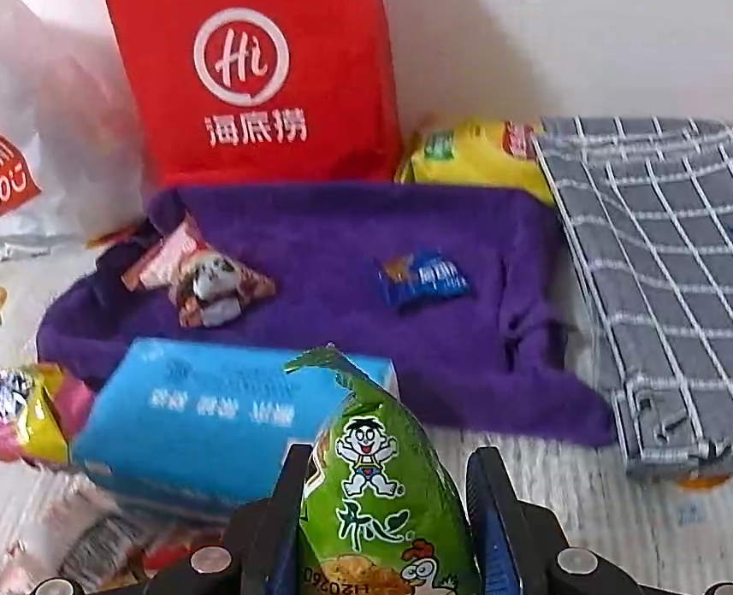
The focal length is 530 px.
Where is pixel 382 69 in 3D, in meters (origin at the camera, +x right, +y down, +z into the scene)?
(0.011, -0.183, 0.395)

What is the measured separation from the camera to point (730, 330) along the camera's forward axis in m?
0.28

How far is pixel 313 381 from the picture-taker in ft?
0.81

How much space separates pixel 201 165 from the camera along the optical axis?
0.47 meters

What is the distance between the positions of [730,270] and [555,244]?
0.14 m

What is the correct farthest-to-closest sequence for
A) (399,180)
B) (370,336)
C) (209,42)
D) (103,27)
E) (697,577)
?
(103,27), (399,180), (209,42), (370,336), (697,577)

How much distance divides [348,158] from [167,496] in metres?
0.30

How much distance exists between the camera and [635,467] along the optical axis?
0.23 m

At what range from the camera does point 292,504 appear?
0.09 m

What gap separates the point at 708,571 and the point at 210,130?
1.591 feet

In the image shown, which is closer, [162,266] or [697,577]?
[697,577]

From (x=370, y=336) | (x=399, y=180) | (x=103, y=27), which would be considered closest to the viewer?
(x=370, y=336)

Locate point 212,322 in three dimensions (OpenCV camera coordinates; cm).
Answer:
(-10.7, 1.7, 35.7)

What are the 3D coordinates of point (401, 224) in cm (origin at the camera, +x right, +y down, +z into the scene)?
(2.9, -6.1, 43.3)

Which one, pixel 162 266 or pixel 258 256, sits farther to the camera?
pixel 258 256

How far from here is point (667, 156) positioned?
0.40 m

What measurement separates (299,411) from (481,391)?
0.10 metres

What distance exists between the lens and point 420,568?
0.08 meters

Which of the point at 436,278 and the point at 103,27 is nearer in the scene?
the point at 436,278

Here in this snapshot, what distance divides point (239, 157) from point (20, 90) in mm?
222

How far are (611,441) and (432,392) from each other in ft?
0.35

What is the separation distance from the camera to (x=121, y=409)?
246mm

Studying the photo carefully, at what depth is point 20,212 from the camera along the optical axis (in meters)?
0.46
